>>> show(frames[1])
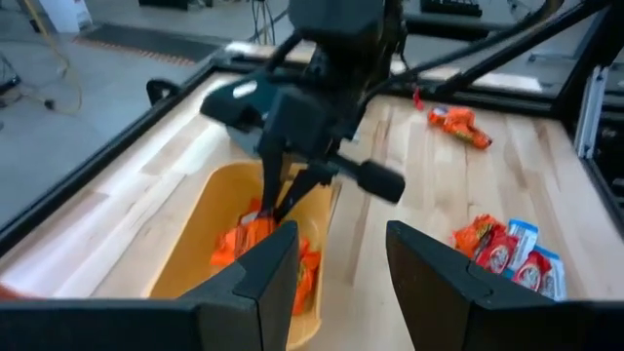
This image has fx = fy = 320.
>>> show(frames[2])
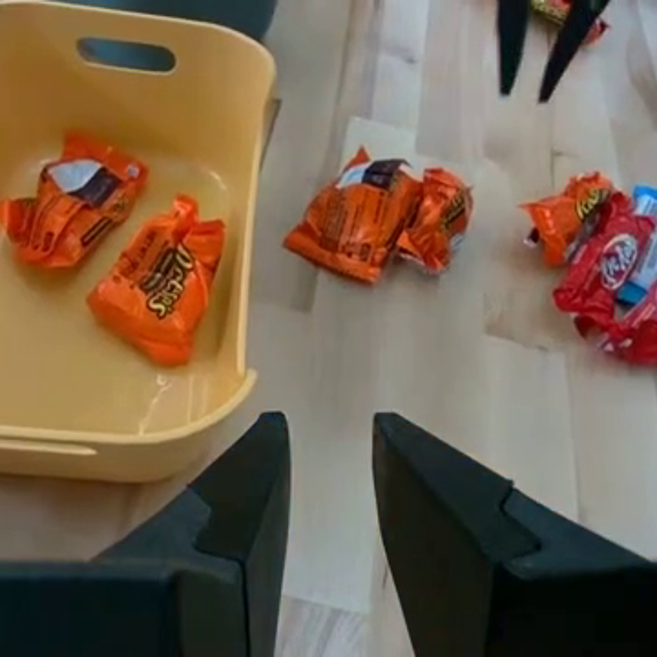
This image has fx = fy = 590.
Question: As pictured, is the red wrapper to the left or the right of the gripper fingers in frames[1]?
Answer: right

